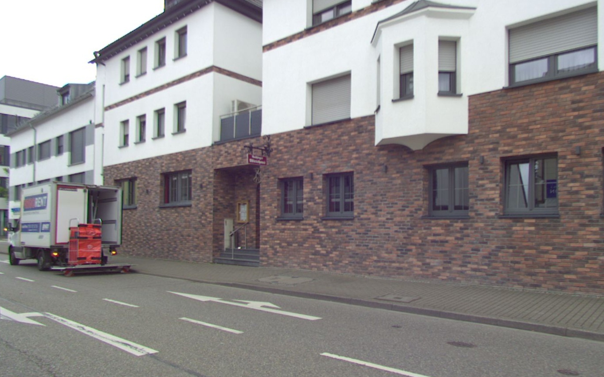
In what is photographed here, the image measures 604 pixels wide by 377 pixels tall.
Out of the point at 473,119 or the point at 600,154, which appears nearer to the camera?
the point at 600,154

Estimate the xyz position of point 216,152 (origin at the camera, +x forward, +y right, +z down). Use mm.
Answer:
(16463, -3087, -1268)

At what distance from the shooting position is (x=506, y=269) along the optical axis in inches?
360

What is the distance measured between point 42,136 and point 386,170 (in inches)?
1235

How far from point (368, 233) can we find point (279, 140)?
445cm

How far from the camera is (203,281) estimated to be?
12.6 m

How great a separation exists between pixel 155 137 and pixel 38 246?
21.4 feet

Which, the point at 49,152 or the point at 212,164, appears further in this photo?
the point at 49,152

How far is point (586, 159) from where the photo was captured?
8305 mm

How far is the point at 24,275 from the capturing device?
1432 centimetres

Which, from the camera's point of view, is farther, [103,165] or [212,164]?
[103,165]

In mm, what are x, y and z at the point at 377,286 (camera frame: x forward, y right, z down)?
(9939, 1730, 2194)

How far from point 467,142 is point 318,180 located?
179 inches

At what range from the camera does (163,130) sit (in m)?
19.8

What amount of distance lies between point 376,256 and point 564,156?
495 cm

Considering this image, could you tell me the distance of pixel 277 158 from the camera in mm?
14268

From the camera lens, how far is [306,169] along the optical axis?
1336cm

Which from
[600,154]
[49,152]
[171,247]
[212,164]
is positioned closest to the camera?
[600,154]

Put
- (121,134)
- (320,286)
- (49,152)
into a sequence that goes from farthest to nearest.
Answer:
(49,152), (121,134), (320,286)

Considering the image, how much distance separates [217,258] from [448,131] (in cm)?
997

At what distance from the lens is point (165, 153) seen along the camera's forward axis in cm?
1895

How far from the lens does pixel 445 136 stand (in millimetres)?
10265

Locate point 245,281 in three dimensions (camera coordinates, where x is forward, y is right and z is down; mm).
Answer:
(11793, -1494, 2423)
